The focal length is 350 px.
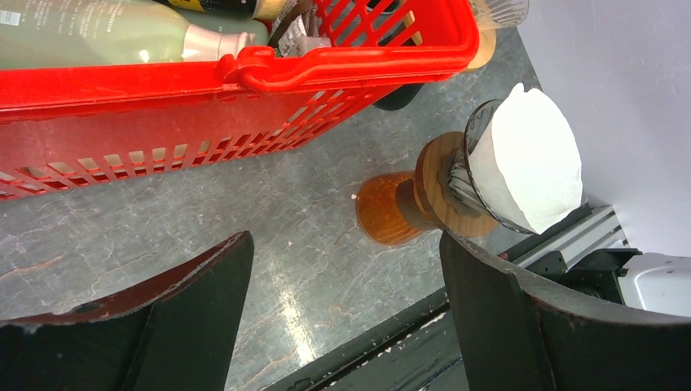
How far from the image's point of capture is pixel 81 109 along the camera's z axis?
0.417ft

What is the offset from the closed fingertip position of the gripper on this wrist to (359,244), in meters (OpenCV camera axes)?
(0.012, 0.039, 0.270)

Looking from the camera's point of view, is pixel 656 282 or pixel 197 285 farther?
pixel 656 282

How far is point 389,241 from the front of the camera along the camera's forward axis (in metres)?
0.41

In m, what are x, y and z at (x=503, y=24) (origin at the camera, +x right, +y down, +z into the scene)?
(0.145, -0.164, 0.332)

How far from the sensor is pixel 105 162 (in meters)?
0.24

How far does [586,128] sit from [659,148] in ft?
0.38

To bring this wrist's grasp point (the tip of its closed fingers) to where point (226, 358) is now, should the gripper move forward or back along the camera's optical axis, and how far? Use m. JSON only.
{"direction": "back", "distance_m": 0.032}

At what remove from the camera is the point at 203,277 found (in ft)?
0.32

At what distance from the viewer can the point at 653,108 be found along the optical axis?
22.57 inches

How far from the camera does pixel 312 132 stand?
1.106ft

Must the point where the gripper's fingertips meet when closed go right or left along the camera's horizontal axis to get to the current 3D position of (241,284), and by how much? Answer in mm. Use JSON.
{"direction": "left", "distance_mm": 40}

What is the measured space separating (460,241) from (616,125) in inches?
26.52

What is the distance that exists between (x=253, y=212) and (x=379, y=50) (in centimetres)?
24.6

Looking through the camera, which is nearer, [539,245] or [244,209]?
[244,209]

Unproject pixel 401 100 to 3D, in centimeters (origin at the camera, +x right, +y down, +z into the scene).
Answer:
(6.9, -13.1, 48.3)

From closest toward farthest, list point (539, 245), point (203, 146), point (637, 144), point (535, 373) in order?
1. point (535, 373)
2. point (203, 146)
3. point (539, 245)
4. point (637, 144)

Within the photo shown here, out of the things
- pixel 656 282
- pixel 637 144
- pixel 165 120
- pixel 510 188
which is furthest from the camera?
pixel 637 144

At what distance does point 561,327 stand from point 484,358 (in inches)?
1.69

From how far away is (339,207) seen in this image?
41.8cm

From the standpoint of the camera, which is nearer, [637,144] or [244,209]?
[244,209]

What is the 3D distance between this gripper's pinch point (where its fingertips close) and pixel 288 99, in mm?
117

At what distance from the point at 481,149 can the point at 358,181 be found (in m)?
0.21

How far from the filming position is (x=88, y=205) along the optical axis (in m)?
0.31

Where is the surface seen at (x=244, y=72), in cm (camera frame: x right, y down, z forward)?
(-4.3, -5.0, 14.0)

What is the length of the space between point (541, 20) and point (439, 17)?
587 millimetres

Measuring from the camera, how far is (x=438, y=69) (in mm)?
203
